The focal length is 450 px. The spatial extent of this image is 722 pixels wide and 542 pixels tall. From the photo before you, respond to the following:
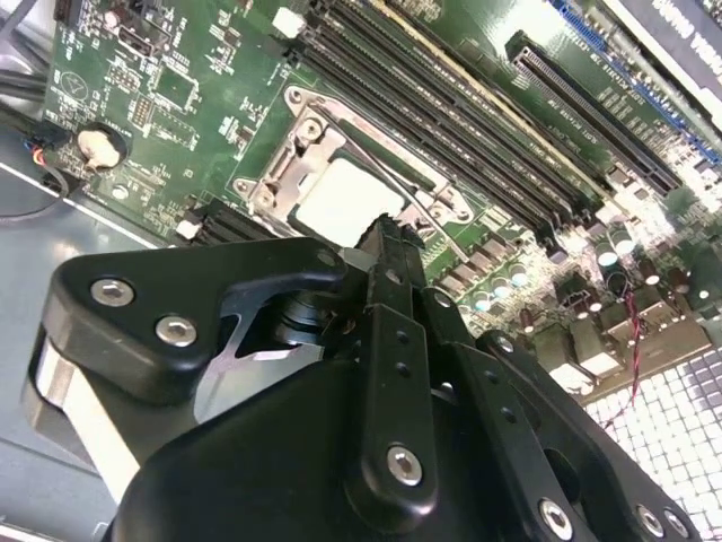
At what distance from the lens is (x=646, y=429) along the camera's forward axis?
20.7cm

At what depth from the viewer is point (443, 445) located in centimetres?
7.8

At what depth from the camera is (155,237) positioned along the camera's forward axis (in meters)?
0.253

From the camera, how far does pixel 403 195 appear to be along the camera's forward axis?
204 mm

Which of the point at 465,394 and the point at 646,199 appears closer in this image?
the point at 465,394

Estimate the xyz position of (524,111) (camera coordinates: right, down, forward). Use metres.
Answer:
(0.067, -0.064, 0.180)

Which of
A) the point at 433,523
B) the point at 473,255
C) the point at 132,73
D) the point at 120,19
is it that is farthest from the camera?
the point at 473,255

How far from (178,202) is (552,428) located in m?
0.207

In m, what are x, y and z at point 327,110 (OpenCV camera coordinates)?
(-0.013, -0.067, 0.189)

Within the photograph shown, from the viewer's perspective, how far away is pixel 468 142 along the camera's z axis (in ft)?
0.615

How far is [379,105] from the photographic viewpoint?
0.182m

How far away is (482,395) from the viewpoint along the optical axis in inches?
3.28

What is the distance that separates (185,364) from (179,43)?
0.162 metres

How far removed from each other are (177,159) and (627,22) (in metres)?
0.191

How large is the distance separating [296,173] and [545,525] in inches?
6.82

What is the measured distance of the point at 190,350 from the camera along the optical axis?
69 millimetres

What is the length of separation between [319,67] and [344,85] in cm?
1.2

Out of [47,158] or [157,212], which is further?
[157,212]

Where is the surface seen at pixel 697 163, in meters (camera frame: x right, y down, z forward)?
(0.140, -0.044, 0.183)

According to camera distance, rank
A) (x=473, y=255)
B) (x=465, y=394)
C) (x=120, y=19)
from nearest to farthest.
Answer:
(x=465, y=394) < (x=120, y=19) < (x=473, y=255)

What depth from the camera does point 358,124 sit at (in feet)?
0.627

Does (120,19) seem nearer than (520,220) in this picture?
Yes

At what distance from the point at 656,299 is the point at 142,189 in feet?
0.867
